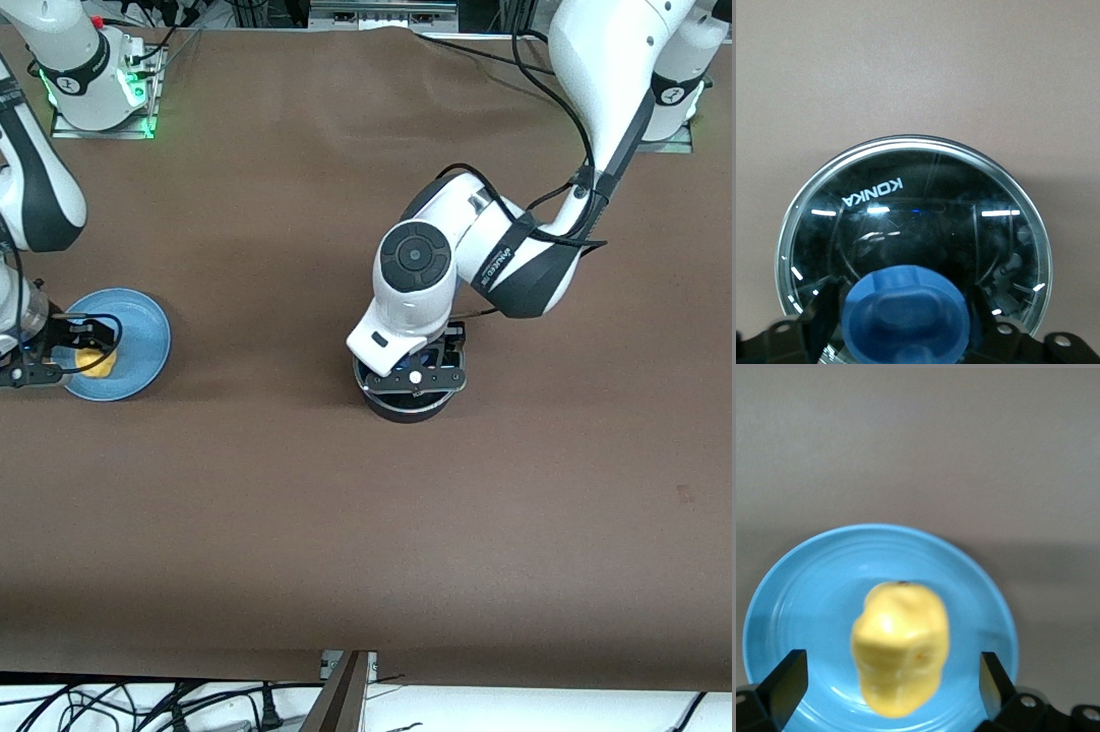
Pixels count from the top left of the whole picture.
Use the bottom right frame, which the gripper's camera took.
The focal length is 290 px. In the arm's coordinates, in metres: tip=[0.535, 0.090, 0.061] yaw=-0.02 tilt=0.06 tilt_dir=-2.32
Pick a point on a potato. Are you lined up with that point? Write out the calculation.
Potato: at (900, 644)
Going straight down, the gripper lands at: (897, 648)
Gap right in the picture ≈ 0.001 m
Gap up in the picture ≈ 0.002 m
Picture right, in the arm's axes = (cos(yaw), sin(yaw)) = (cos(-0.02), sin(-0.02)) = (1.000, -0.020)
Picture up, in the arm's axes = (-sin(yaw), cos(yaw)) = (0.020, 1.000)
Move = gap right × picture right + gap up × picture up = 0.001 × (1.000, -0.020) + 0.002 × (0.020, 1.000) = (0.001, 0.002) m
Goal = tip + move = (0.535, 0.090) + (0.001, 0.002) = (0.536, 0.092) m
Distance to move = √(0.001² + 0.002²) = 0.002 m
Lined up (within 0.02 m)? 0.002 < 0.02, so yes
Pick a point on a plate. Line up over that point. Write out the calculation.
Plate: at (800, 596)
Going straight down, the gripper lands at: (897, 648)
Gap right in the picture ≈ -0.077 m
Gap up in the picture ≈ 0.017 m
Picture right, in the arm's axes = (cos(yaw), sin(yaw)) = (cos(-0.02), sin(-0.02)) = (1.000, -0.020)
Picture up, in the arm's axes = (-sin(yaw), cos(yaw)) = (0.020, 1.000)
Move = gap right × picture right + gap up × picture up = -0.077 × (1.000, -0.020) + 0.017 × (0.020, 1.000) = (-0.077, 0.019) m
Goal = tip + move = (0.535, 0.090) + (-0.077, 0.019) = (0.458, 0.109) m
Distance to move = √((-0.077)² + 0.019²) = 0.079 m
Lined up already (within 0.02 m)? 0.079 ≥ 0.02, so no
